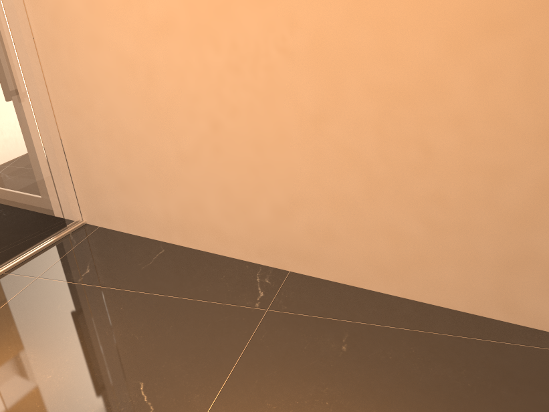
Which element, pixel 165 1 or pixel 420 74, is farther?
pixel 165 1

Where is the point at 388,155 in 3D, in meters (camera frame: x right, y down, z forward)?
(0.47, -0.21, 2.46)

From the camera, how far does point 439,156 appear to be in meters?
2.35

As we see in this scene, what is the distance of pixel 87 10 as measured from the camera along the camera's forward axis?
117 inches

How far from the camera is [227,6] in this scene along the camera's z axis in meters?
2.55

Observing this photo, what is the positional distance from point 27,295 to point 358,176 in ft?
5.90

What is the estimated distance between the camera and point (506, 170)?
224 cm

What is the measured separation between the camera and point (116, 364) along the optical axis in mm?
2489

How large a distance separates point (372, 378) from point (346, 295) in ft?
1.85

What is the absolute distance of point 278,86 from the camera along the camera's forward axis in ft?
8.50

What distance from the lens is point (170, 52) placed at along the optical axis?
9.23ft

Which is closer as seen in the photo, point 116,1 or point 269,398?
point 269,398

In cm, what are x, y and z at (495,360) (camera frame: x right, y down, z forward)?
(87, 60, 231)

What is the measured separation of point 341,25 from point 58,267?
6.64 ft

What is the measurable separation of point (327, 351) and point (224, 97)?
4.06ft

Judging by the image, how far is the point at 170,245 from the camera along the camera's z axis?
339 centimetres

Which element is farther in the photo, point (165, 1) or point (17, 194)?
point (17, 194)

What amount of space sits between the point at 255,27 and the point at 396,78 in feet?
2.12

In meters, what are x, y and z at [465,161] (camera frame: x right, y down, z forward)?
(0.74, -0.17, 2.31)

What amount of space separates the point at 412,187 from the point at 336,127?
408 millimetres

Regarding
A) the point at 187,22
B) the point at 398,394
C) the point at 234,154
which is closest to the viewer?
the point at 398,394

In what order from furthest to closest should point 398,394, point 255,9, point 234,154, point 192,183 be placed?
1. point 192,183
2. point 234,154
3. point 255,9
4. point 398,394

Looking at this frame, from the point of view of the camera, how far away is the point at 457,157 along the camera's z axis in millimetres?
2316
